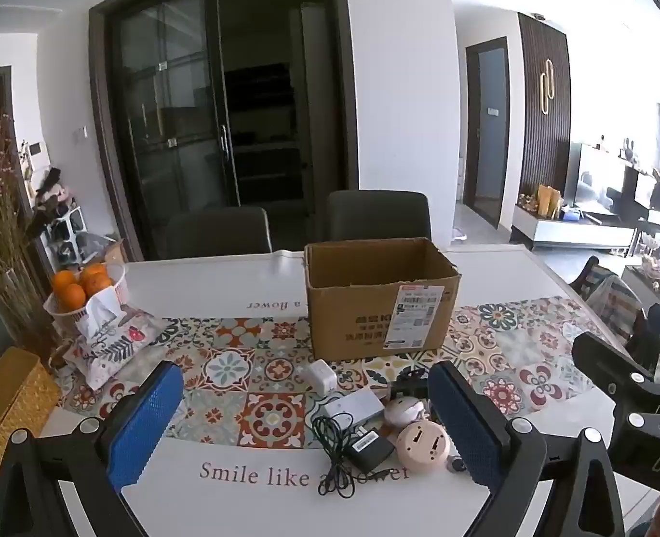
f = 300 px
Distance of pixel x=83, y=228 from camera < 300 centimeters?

yes

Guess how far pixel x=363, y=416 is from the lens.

37.5 centimeters

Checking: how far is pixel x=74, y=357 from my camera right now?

40.6 centimeters

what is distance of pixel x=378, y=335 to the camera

46.2 centimeters

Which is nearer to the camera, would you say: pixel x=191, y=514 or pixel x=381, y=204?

pixel x=191, y=514

